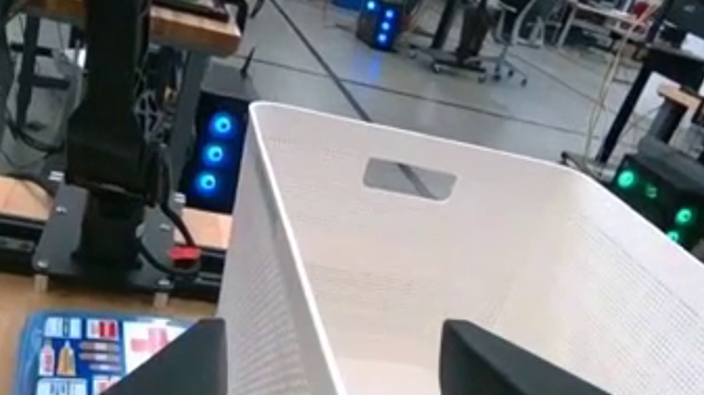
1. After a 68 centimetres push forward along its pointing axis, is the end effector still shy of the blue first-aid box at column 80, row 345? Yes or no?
No
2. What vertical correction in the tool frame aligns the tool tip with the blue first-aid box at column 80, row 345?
18.0 centimetres down
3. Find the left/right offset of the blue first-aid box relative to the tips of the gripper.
14.9 centimetres left
